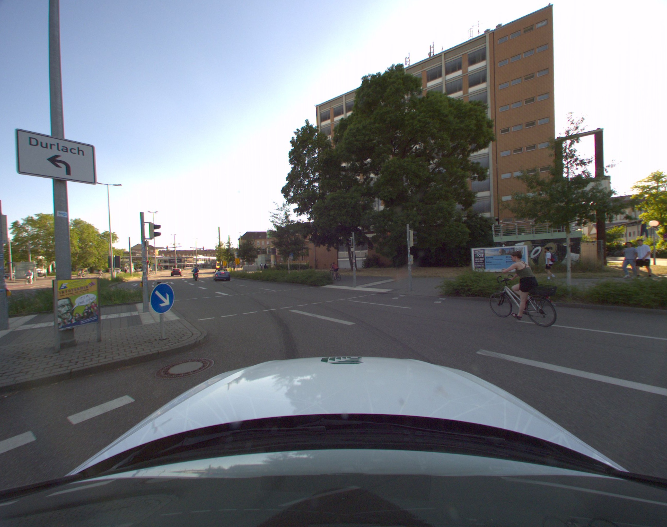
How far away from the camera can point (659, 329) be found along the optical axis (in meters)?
5.27

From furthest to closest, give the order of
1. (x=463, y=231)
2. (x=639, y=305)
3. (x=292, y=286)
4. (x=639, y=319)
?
(x=463, y=231) → (x=292, y=286) → (x=639, y=305) → (x=639, y=319)

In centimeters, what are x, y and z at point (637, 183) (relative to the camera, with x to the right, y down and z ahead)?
(3947, -1019, 3287)

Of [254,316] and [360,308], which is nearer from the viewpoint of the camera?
[254,316]

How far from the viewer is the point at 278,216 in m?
22.7

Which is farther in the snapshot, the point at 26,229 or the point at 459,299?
the point at 26,229

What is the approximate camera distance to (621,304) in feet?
24.3

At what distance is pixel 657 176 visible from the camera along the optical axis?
3119 cm

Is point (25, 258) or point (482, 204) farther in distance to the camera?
point (25, 258)

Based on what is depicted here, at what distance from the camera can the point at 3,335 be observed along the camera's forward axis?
6203mm

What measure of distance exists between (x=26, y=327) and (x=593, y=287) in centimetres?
1684

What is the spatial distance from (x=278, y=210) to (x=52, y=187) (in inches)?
714

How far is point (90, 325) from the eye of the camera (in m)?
4.87

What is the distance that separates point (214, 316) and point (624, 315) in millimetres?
11539

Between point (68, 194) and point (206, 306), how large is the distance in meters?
6.06

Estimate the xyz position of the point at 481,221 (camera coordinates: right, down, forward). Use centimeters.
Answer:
(1484, -410, 2593)

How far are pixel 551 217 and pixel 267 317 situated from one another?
394 inches

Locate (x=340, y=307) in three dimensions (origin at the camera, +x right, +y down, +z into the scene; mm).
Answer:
(99, 1615, 9056)

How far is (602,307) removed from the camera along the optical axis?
743 centimetres

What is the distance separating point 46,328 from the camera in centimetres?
687

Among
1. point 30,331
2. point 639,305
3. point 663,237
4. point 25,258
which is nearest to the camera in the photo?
point 30,331

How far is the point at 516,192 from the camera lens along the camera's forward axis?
10.0 m

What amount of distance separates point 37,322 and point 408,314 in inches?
458
